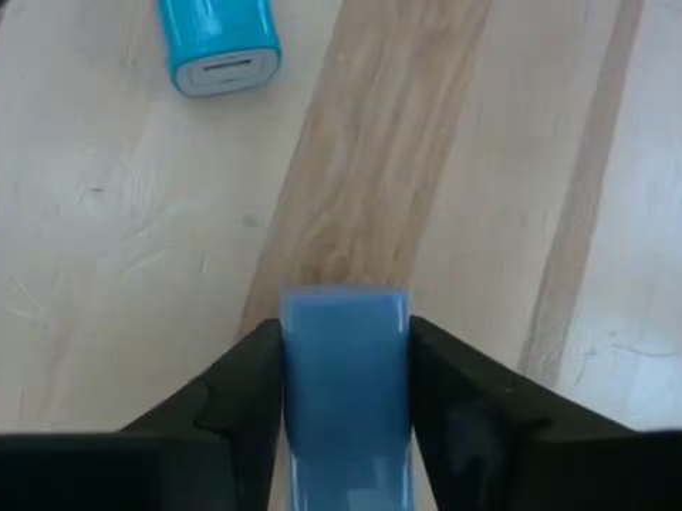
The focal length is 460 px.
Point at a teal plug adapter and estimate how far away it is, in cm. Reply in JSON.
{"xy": [219, 41], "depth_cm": 10.6}
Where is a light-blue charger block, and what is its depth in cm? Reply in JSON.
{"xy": [343, 372], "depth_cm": 9.4}
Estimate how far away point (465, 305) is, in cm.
14.6
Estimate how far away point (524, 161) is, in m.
0.149
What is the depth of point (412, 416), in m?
0.095
